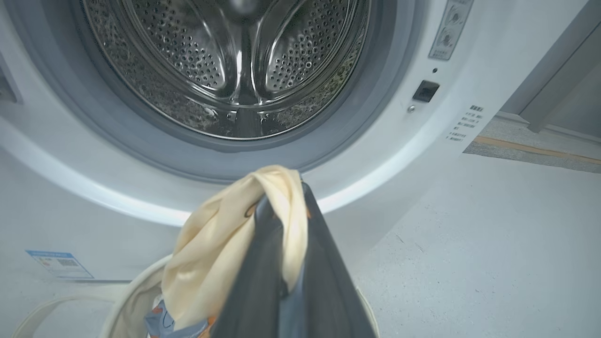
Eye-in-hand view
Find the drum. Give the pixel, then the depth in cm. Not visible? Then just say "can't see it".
x=235, y=57, 55 cm

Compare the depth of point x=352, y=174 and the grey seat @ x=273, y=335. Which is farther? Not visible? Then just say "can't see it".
can't see it

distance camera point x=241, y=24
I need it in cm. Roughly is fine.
51 cm.

